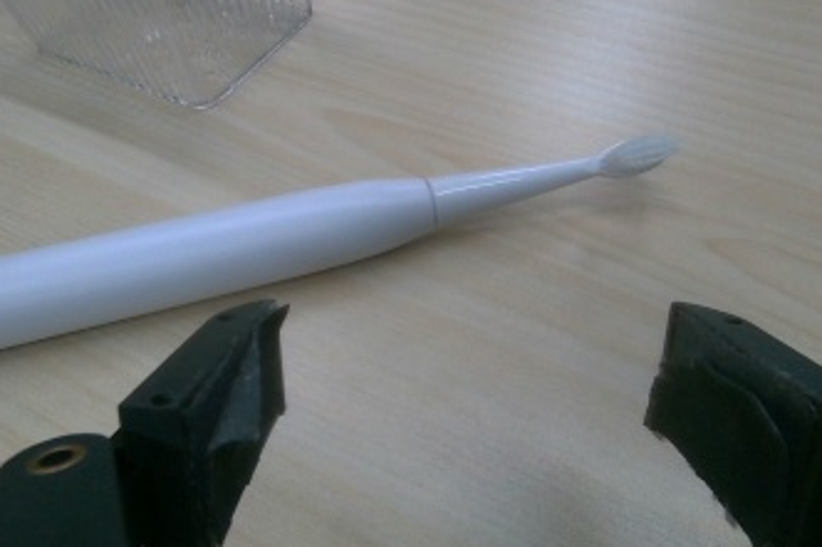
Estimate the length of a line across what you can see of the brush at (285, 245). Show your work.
True size ≈ 2.4 cm
Edge pixels: (275, 199), (292, 277)
Apparent size = √((292 − 275)² + (277 − 199)²) = 80 px
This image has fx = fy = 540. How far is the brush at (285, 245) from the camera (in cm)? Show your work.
Depth = focal length × true size / apparent size = 540 × 2.4 / 80 = 16.2 cm
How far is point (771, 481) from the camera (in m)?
0.070
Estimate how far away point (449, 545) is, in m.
0.128
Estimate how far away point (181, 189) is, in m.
0.192
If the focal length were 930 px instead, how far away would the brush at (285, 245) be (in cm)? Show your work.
Depth = focal length × true size / apparent size = 930 × 2.4 / 80 = 27.9 cm
